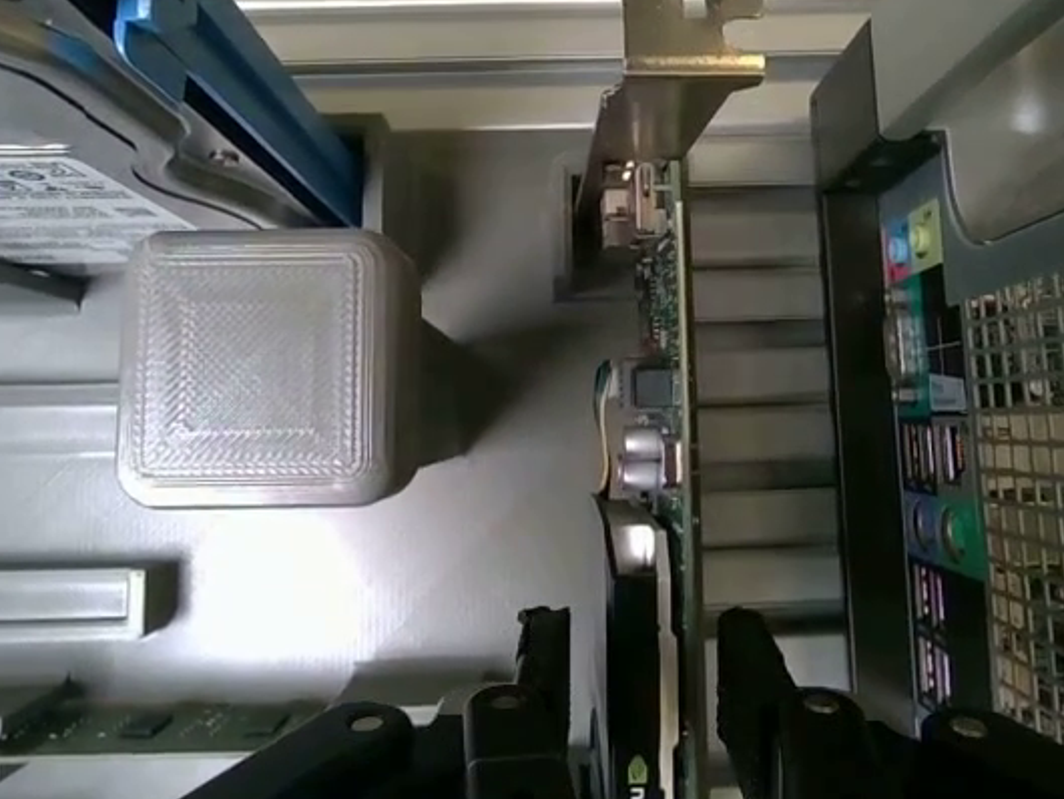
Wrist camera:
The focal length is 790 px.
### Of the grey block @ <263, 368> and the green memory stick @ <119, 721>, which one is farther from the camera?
The green memory stick

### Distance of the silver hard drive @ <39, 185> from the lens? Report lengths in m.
0.136 meters

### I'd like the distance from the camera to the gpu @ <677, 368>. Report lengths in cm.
14.4 centimeters

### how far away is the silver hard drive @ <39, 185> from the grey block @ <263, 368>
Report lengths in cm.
9.0 centimeters

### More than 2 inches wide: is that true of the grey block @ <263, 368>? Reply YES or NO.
NO

